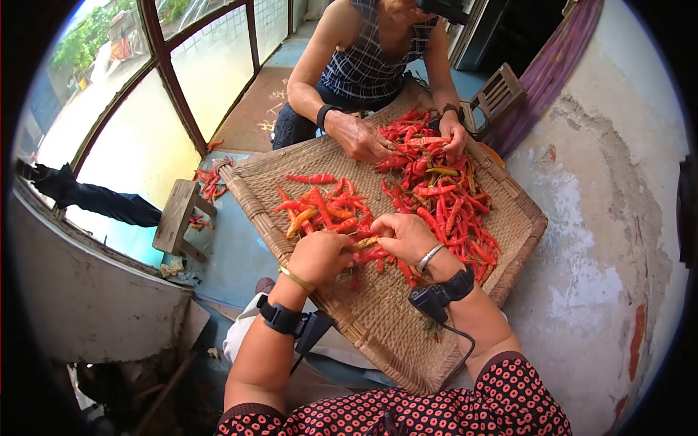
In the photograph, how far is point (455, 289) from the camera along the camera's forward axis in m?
0.273

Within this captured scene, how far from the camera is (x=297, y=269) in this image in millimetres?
292

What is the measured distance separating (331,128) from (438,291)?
14.27 inches

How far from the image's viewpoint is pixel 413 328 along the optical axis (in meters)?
0.399

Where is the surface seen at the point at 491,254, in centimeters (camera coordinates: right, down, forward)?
(37.2, 11.4, 51.7)

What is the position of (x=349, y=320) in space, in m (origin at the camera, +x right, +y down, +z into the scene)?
(-0.007, 0.163, 0.308)

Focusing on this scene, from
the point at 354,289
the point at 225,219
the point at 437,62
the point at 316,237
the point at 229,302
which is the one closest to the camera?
the point at 316,237

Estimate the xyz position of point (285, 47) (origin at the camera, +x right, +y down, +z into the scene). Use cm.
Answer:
(-58.6, -141.1, 147.6)

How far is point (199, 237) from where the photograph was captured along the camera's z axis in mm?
759

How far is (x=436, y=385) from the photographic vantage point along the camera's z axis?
256mm

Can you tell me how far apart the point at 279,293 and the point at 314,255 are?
72 millimetres

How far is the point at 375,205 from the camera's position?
508 millimetres

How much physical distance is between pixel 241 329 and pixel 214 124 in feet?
3.625

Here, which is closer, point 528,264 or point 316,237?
point 316,237

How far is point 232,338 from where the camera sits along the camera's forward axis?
0.299 meters

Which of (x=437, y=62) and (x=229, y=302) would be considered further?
(x=229, y=302)

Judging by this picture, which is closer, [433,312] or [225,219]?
[433,312]

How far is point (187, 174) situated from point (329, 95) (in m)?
0.718

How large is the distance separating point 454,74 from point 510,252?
1938mm

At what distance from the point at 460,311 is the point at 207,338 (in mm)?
784

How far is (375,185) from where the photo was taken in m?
0.535

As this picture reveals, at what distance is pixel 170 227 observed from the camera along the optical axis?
0.568 metres

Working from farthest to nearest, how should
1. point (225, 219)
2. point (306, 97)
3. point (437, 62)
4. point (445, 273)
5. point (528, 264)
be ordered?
1. point (225, 219)
2. point (528, 264)
3. point (437, 62)
4. point (306, 97)
5. point (445, 273)
